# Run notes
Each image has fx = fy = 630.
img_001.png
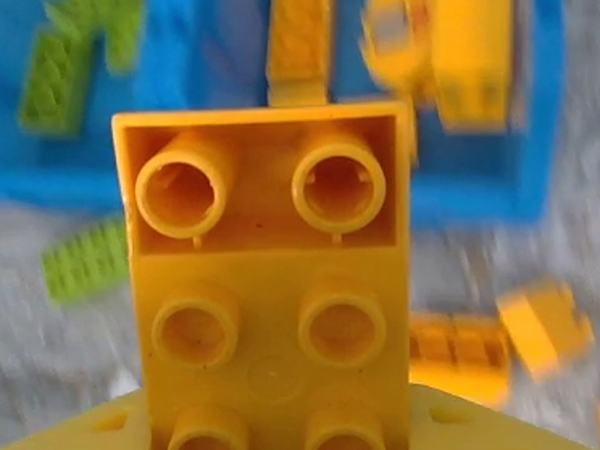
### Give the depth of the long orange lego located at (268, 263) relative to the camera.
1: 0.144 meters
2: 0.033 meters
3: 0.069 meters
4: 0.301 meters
3

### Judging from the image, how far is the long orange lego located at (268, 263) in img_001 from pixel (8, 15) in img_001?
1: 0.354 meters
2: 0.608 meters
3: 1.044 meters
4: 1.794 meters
1

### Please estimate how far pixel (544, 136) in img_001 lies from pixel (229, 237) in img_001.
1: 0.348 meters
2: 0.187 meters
2

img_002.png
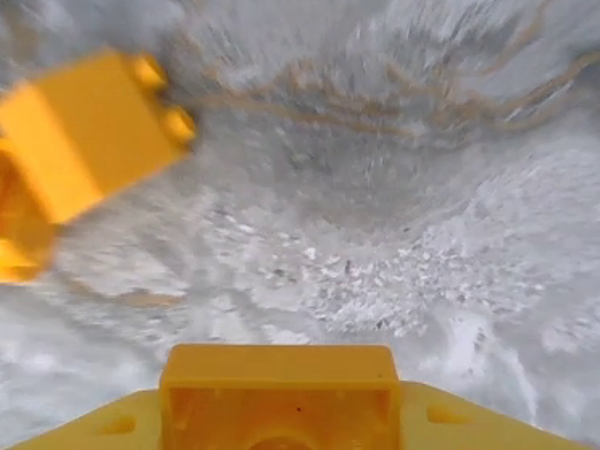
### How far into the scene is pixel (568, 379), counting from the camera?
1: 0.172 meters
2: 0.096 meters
1

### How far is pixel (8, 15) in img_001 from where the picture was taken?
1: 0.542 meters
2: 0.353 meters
2

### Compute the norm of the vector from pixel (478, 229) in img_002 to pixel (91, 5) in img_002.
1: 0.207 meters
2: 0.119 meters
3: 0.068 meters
2

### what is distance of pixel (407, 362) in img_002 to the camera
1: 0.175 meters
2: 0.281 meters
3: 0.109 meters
1

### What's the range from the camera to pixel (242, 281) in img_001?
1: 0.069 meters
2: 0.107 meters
1

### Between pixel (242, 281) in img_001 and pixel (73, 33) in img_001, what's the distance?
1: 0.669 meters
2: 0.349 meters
2

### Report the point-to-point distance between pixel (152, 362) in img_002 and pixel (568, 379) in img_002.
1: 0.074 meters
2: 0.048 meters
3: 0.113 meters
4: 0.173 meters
3

